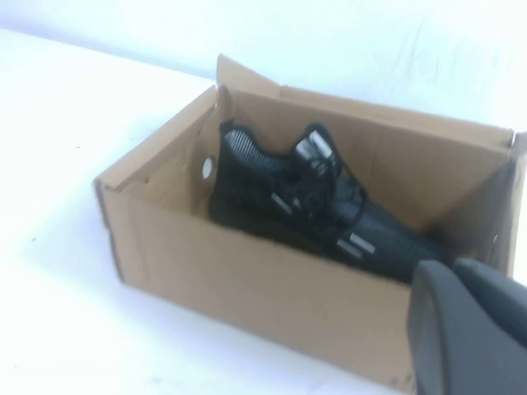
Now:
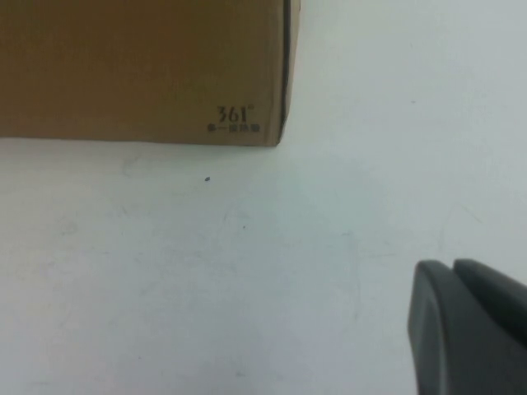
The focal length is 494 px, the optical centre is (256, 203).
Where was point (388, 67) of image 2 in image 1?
out of view
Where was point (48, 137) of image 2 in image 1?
[259, 337]
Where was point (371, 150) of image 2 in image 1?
out of view
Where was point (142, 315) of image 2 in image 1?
out of view
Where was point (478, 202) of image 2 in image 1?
out of view
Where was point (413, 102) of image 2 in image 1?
out of view
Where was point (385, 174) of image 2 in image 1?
out of view
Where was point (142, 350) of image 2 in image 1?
out of view
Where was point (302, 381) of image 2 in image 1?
out of view
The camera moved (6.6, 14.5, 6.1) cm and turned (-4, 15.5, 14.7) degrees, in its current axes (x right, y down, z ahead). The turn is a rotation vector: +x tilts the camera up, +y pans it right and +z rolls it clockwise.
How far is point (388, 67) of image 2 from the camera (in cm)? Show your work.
Same point in image 1: out of view, so can't triangulate
Estimated depth ≈ 43.9 cm
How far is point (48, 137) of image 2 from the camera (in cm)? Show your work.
Same point in image 1: (259, 337)
Lens distortion: small
With the camera's turn undone = (259, 337) rotated by (4, -15.5, -14.7) degrees = (155, 316)
Shift in y = 316 − 137 = 179 px
Pixels from centre = 316 − 203 = 113 px
Depth = (focal length × move down − pixels from centre × move ahead) ÷ shift = (494 × 14.5 − 113 × 6.1) ÷ 179 = (7163 − 689.3) ÷ 179 = 6473.7 ÷ 179 = 36.2 cm
